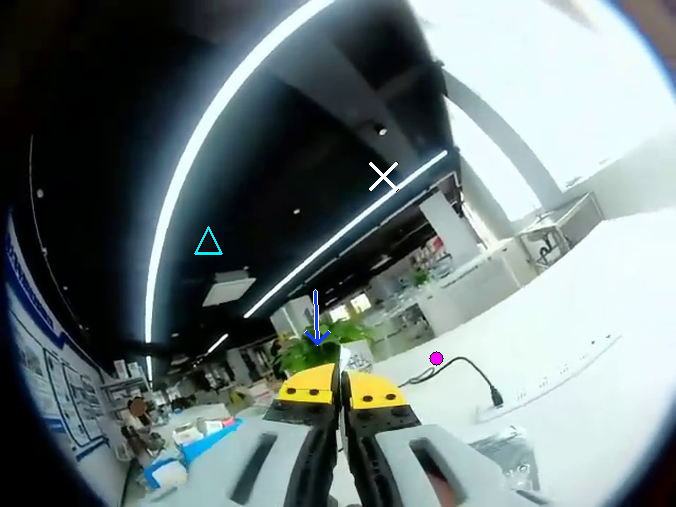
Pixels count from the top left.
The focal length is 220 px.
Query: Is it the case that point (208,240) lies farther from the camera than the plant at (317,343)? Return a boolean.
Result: True
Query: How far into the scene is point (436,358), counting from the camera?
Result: 0.65 metres
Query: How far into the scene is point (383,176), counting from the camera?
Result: 3.43 metres
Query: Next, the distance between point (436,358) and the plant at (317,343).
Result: 0.39 metres
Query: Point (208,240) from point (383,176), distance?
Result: 2.83 metres
